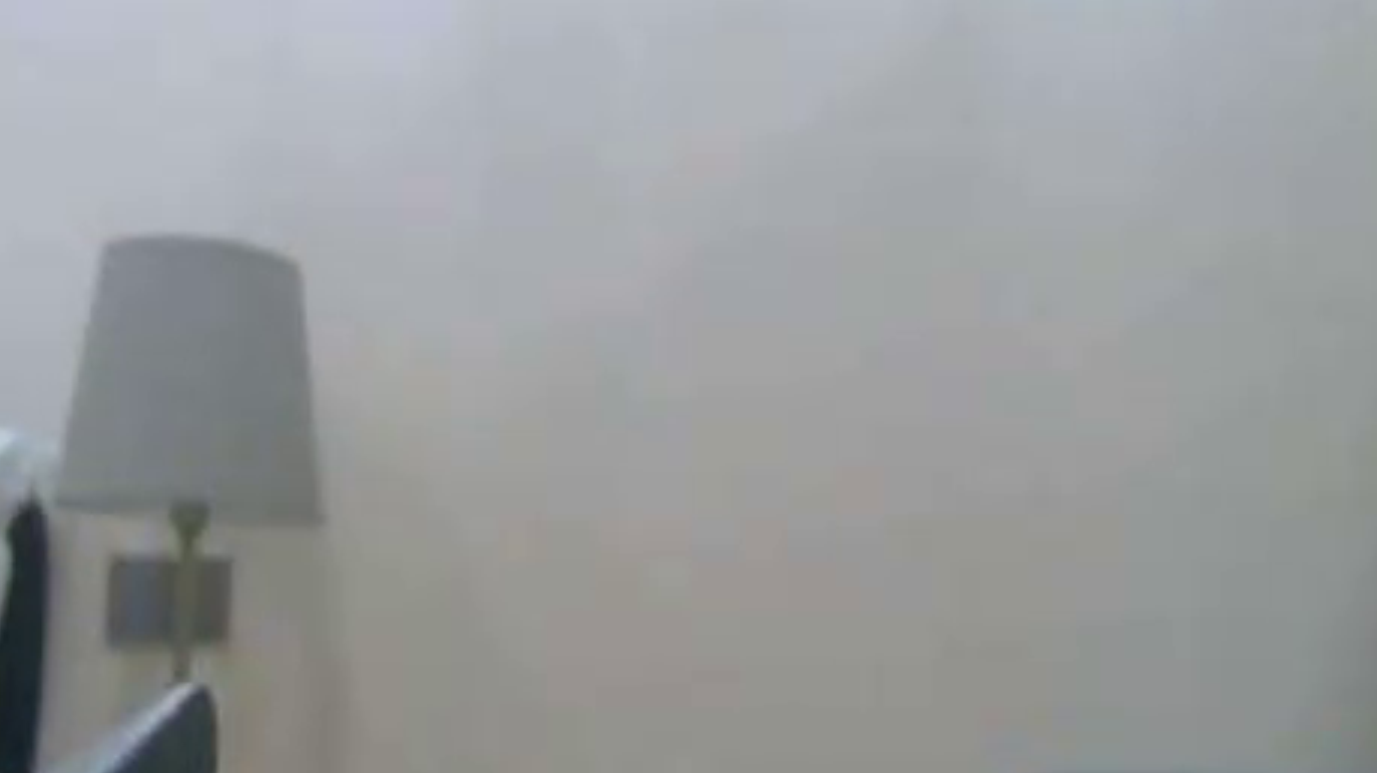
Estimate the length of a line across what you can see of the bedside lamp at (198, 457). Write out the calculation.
Real span ≈ 29.2 cm
Opposite edges: (61, 457), (314, 457)
Apparent span = 314 - 61 = 253 px
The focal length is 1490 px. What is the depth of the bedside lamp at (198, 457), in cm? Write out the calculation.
Distance = focal length · real span / apparent span = 1490 · 29.2 / 253 = 172.0 cm
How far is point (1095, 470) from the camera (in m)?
1.98
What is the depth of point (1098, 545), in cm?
197.1
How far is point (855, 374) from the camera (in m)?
2.01
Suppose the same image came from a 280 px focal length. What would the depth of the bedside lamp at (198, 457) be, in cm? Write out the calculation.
Distance = focal length · real span / apparent span = 280 · 29.2 / 253 = 32.3 cm
